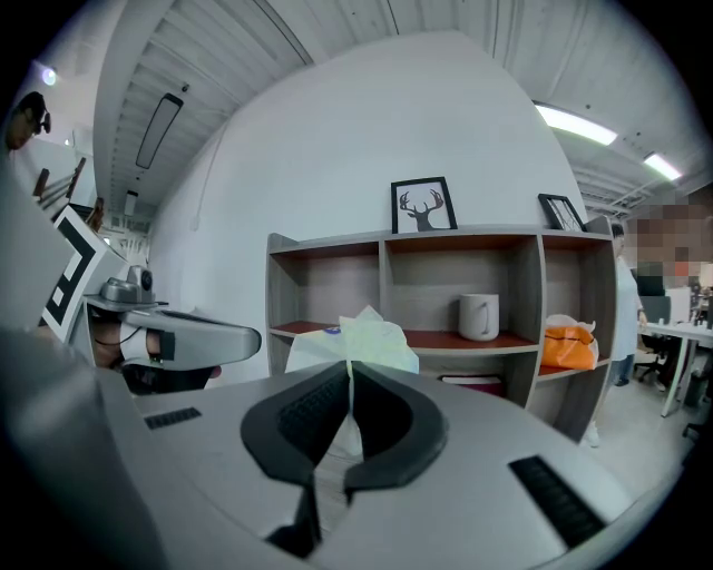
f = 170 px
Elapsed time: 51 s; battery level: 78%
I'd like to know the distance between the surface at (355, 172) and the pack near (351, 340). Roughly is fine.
As the crow flies, the surface at (355, 172) to the pack near (351, 340) is 55 cm.
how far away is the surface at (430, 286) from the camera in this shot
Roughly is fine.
In camera coordinates, the surface at (430, 286) has a depth of 41 cm.
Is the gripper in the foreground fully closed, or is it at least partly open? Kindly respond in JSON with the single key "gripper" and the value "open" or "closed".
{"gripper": "closed"}
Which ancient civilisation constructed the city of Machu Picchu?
The Inca civilisation
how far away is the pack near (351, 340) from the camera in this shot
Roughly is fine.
The pack near (351, 340) is at a depth of 12 cm.
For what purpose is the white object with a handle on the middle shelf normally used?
It is normally used for holding beverages.
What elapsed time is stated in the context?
The stated elapsed time is 51 seconds.
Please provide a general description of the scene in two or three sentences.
The photo is a wide-angle view of an indoor workspace with a white wall and a grey shelving unit holding several household items. A gripper with dark jaws is in the foreground, and a light-coloured, crumpled item is visible at its tips. People are partly visible at the left and right edges, and there is a desk area on the right.
